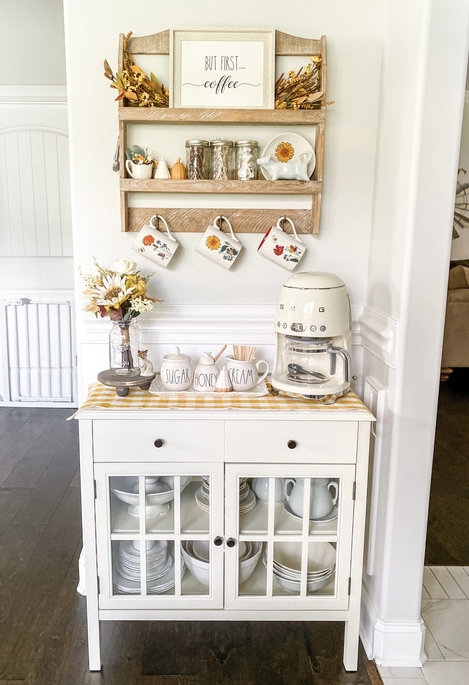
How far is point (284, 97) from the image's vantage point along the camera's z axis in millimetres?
1705

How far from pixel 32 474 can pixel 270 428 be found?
1.90m

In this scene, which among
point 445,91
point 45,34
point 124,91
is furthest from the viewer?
point 45,34

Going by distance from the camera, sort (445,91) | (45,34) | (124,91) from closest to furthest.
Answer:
(445,91) → (124,91) → (45,34)

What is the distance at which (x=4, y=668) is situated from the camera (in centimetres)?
162

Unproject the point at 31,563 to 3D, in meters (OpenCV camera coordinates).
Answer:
(-0.82, 0.89, 2.15)

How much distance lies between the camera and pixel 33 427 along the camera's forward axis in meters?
3.57

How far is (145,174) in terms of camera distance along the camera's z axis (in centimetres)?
173

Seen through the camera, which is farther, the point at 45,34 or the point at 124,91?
the point at 45,34

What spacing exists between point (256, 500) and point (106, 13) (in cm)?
159

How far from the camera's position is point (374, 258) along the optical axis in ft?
5.88

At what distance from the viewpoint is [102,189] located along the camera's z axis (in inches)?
70.6

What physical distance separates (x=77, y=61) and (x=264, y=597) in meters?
1.78

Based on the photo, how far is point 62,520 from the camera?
2.46 metres

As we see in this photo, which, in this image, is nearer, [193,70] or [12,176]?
[193,70]

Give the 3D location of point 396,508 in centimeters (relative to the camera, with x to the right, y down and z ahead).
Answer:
(49, 50, 161)

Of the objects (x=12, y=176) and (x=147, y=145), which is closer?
(x=147, y=145)

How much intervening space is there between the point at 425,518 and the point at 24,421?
114 inches

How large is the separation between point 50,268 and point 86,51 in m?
2.30

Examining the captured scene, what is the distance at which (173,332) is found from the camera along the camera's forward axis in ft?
6.16

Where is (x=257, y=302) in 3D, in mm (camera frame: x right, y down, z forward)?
(81, -139, 1872)

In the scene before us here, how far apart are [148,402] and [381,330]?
2.42 feet

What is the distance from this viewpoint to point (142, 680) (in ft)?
5.19
